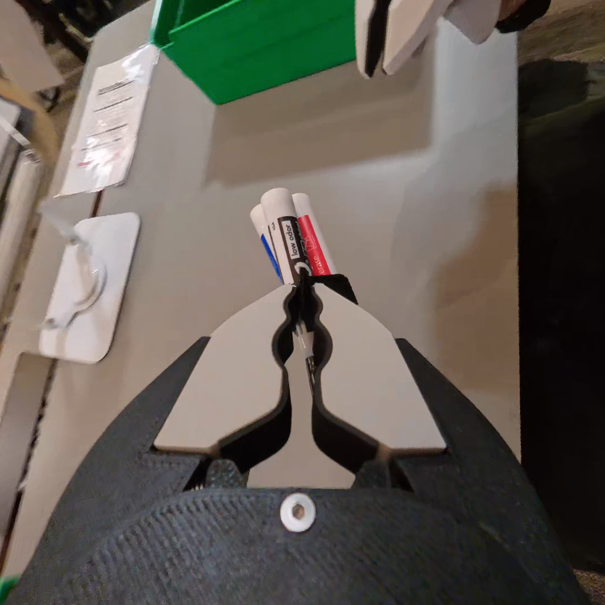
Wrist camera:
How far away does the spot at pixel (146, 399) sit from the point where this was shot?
7.4 centimeters
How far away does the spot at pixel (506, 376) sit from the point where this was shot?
22.1 centimeters
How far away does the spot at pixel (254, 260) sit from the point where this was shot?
34.4 centimeters
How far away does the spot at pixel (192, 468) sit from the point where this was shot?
5.9 centimeters
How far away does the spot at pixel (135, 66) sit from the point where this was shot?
55.9 centimeters
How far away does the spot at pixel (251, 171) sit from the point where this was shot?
38.1 centimeters
